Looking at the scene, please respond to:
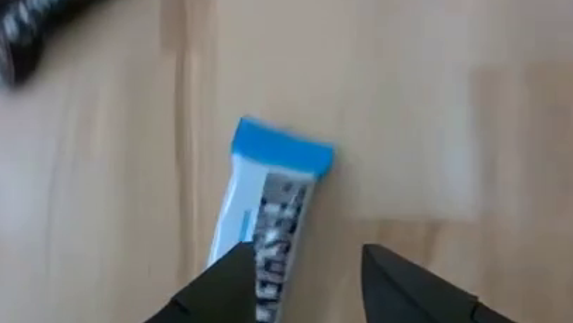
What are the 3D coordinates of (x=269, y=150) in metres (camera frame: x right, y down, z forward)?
(-0.006, -0.004, 0.152)

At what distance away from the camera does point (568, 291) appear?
0.452 feet

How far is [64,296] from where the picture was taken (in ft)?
0.557

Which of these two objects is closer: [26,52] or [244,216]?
[244,216]

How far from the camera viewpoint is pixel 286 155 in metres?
0.151

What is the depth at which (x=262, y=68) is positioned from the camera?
16.7 centimetres

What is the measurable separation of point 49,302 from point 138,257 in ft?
0.137

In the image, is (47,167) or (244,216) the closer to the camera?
(244,216)

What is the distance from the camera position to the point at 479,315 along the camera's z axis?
0.232 feet

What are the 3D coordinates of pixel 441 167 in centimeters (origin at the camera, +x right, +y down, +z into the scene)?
(5.0, 0.2, 15.0)

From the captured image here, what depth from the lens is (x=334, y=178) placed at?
0.513ft

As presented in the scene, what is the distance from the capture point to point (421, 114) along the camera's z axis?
154 millimetres

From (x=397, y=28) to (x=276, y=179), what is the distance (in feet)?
0.218

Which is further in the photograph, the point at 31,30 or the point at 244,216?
the point at 31,30

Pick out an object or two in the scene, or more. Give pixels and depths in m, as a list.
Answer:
- light blue-and-white candy [276, 213]: 0.149 m

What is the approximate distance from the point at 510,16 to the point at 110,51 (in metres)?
0.146

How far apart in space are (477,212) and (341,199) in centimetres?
4.3

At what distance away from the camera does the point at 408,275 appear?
0.086 m
